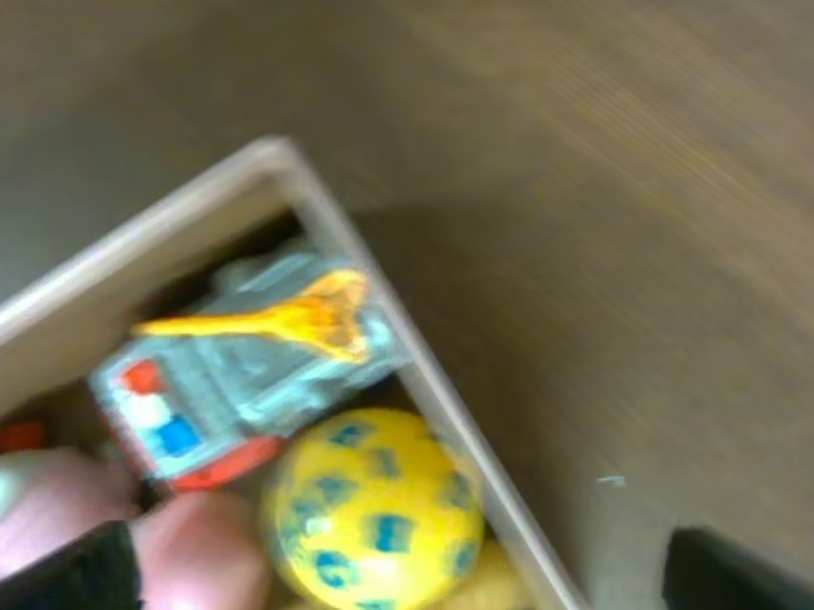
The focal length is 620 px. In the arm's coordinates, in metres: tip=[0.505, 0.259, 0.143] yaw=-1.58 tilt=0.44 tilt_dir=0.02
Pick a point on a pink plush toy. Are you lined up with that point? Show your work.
Pink plush toy: pixel (35, 500)
Where the gripper would land: (413, 453)
Offset right in the picture ≈ -0.123 m
Offset up in the picture ≈ -0.019 m
Picture right, in the arm's axes = (cos(yaw), sin(yaw)) = (cos(-1.58), sin(-1.58)) = (-0.009, -1.000)
Picture up, in the arm's axes = (-sin(yaw), cos(yaw)) = (1.000, -0.009)
Move = offset right × picture right + offset up × picture up = -0.123 × (-0.009, -1.000) + (-0.019) × (1.000, -0.009) = (-0.018, 0.123) m
Target = tip + move = (0.505, 0.259) + (-0.018, 0.123) = (0.487, 0.382) m
Distance to move = √((-0.018)² + 0.123²) = 0.124 m
Lined up (within 0.02 m)? 0.124 ≥ 0.02, so no
